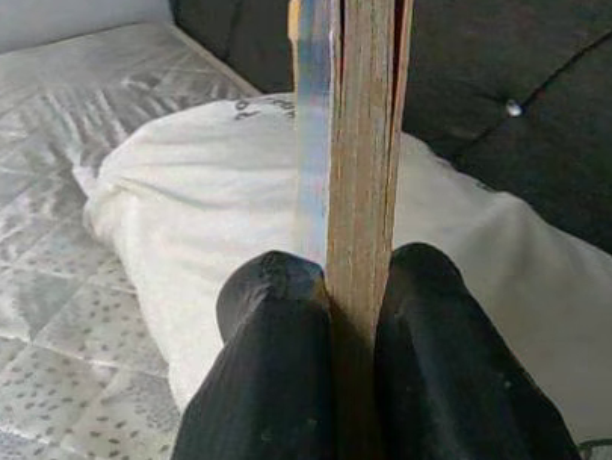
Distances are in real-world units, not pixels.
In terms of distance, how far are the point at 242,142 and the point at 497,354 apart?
52.9cm

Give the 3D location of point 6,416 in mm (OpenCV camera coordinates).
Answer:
(-257, 161, 521)

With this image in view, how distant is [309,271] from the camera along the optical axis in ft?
0.28

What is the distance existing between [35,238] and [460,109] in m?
0.51

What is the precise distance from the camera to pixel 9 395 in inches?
21.29

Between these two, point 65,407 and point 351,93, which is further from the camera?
point 65,407

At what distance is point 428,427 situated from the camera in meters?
0.06

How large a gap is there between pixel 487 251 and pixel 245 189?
20.2cm

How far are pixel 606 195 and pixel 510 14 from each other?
0.573 ft

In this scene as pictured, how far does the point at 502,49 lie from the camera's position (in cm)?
55.3

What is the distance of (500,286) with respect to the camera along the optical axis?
15.80 inches

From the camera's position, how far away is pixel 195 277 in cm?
46.2

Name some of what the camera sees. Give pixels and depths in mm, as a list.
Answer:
- thin colourful paper book (351, 115): 81 mm

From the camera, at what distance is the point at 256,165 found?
53.9 centimetres

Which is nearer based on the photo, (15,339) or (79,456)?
(79,456)

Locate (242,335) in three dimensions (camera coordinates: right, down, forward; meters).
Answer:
(-0.007, 0.012, 0.073)

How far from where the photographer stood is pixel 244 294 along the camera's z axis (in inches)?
3.29
